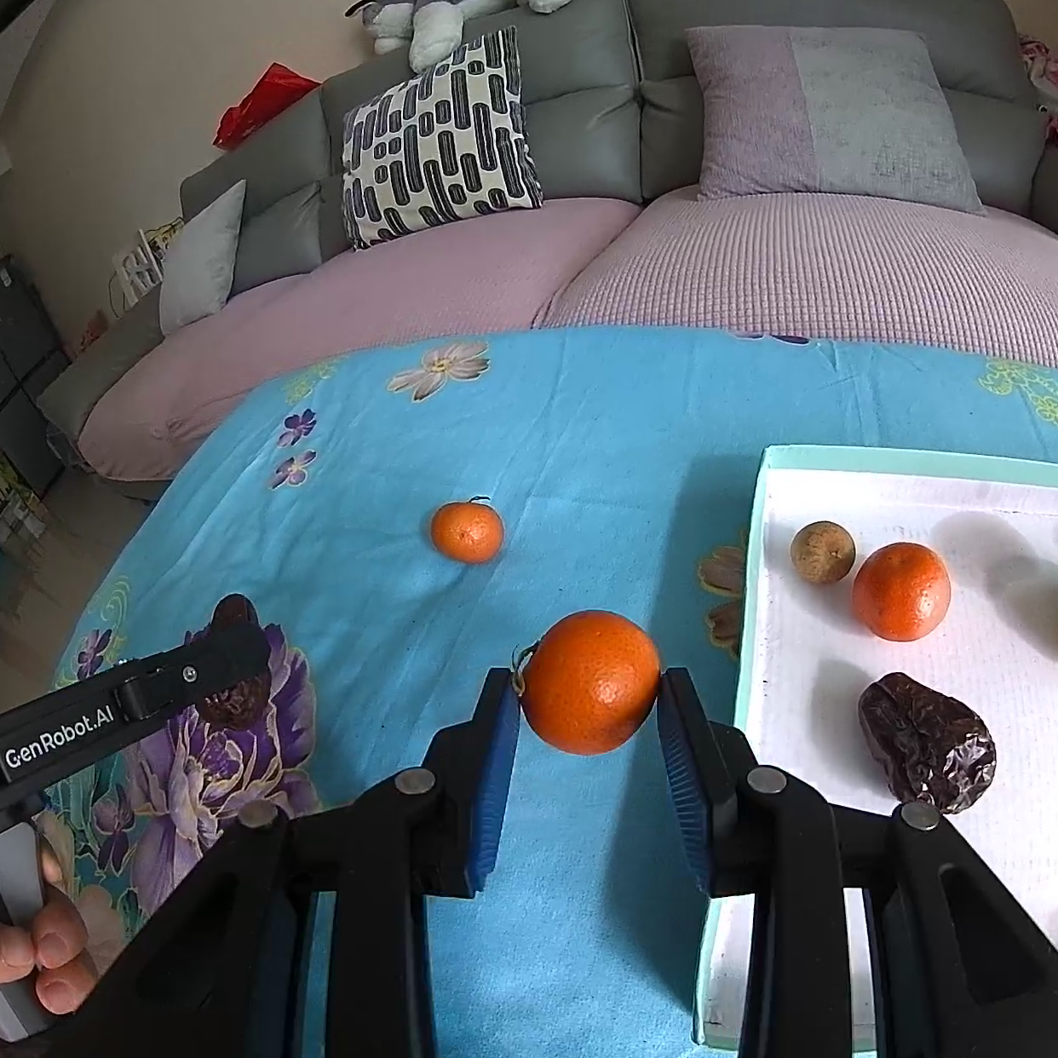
In the camera view, does sliding the orange at column 587, row 684 away from the round brown fruit at column 824, row 549 mean moving it right or left?
=> left
Which way, left or right in the image, would the round brown fruit at column 824, row 549 be shoved if the orange at column 587, row 684 were pushed straight into it?
=> right
